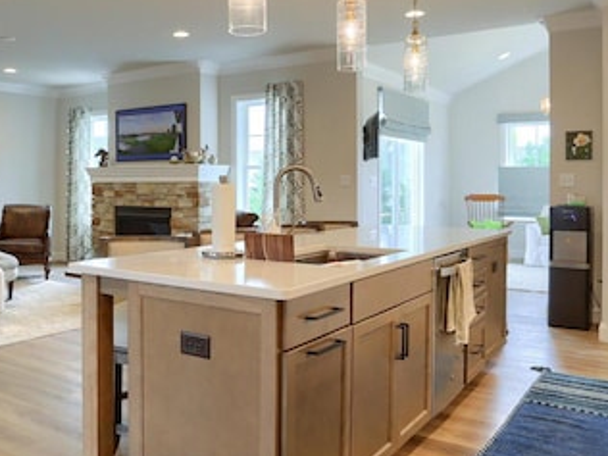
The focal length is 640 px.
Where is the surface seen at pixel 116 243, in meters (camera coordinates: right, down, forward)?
(-1.00, 0.08, 3.29)

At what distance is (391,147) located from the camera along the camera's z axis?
855 cm

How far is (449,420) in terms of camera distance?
3.40m

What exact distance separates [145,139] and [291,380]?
21.2 ft

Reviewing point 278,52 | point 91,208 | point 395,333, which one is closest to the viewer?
point 395,333

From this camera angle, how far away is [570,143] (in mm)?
5893

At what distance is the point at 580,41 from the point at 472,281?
3.21m

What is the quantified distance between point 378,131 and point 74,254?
185 inches

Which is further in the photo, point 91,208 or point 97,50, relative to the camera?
point 91,208

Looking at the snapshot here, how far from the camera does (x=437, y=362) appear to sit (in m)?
3.16

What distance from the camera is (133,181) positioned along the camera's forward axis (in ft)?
25.7

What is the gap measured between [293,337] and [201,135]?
5918 mm

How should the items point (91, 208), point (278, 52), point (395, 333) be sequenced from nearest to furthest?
point (395, 333), point (278, 52), point (91, 208)

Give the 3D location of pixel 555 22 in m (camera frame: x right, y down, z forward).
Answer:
(2.07, -1.75, 5.88)

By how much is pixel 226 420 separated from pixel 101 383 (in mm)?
592

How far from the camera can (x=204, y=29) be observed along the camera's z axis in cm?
593

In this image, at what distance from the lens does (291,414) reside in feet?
6.26

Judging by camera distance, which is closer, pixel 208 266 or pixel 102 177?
pixel 208 266

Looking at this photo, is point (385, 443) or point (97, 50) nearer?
point (385, 443)

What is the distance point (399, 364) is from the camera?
2691 millimetres

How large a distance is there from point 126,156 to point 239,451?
660 centimetres

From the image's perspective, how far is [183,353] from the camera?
2.02m

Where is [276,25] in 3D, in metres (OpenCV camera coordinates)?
(-0.27, -1.84, 5.85)
